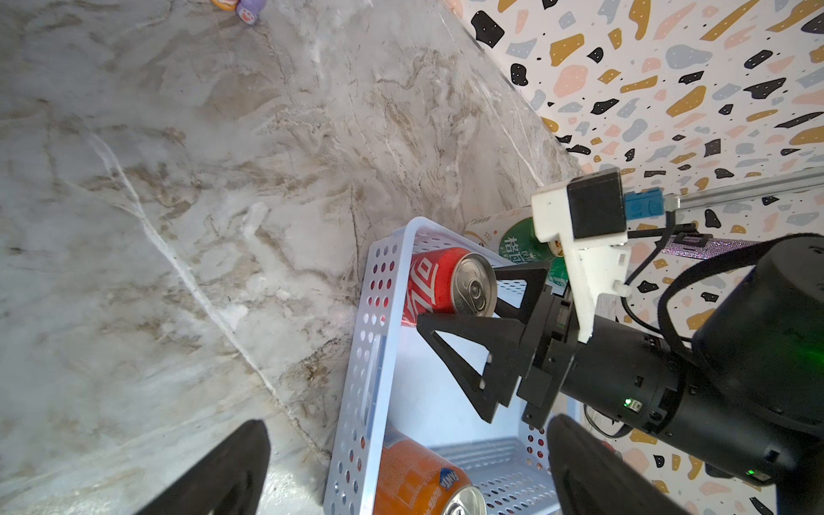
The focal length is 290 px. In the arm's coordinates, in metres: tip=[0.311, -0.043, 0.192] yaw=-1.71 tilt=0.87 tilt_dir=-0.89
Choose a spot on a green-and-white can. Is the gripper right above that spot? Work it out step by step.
Green-and-white can: at (517, 240)
Where the gripper would land: (267, 357)
Offset right in the picture ≈ 0.229 m
Offset up in the picture ≈ 0.106 m
Picture right, in the arm's axes = (cos(yaw), sin(yaw)) = (cos(-1.71), sin(-1.71)) = (-0.139, -0.990)
Picture up, in the arm's axes = (-sin(yaw), cos(yaw)) = (0.990, -0.139)
Move = offset right × picture right + offset up × picture up = 0.229 × (-0.139, -0.990) + 0.106 × (0.990, -0.139) = (0.073, -0.241) m
New position = tip + move = (0.311, -0.043) + (0.073, -0.241) = (0.384, -0.284) m
Distance to move = √(0.073² + (-0.241)²) = 0.252 m
Lined up (within 0.02 m)? 0.252 ≥ 0.02, so no
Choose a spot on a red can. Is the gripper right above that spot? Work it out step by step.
Red can: at (446, 284)
Where the gripper would land: (267, 357)
Offset right in the picture ≈ 0.090 m
Offset up in the picture ≈ 0.053 m
Picture right, in the arm's axes = (cos(yaw), sin(yaw)) = (cos(-1.71), sin(-1.71)) = (-0.139, -0.990)
Picture up, in the arm's axes = (-sin(yaw), cos(yaw)) = (0.990, -0.139)
Move = offset right × picture right + offset up × picture up = 0.090 × (-0.139, -0.990) + 0.053 × (0.990, -0.139) = (0.040, -0.096) m
New position = tip + move = (0.311, -0.043) + (0.040, -0.096) = (0.351, -0.139) m
Distance to move = √(0.040² + (-0.096)²) = 0.104 m
Lined up (within 0.02 m)? 0.104 ≥ 0.02, so no
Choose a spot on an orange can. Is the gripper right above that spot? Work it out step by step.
Orange can: at (418, 482)
Where the gripper would land: (267, 357)
Offset right in the picture ≈ 0.086 m
Offset up in the picture ≈ -0.081 m
Picture right, in the arm's axes = (cos(yaw), sin(yaw)) = (cos(-1.71), sin(-1.71)) = (-0.139, -0.990)
Picture up, in the arm's axes = (-sin(yaw), cos(yaw)) = (0.990, -0.139)
Move = offset right × picture right + offset up × picture up = 0.086 × (-0.139, -0.990) + (-0.081) × (0.990, -0.139) = (-0.092, -0.074) m
New position = tip + move = (0.311, -0.043) + (-0.092, -0.074) = (0.219, -0.117) m
Distance to move = √((-0.092)² + (-0.074)²) = 0.118 m
Lined up (within 0.02 m)? 0.118 ≥ 0.02, so no
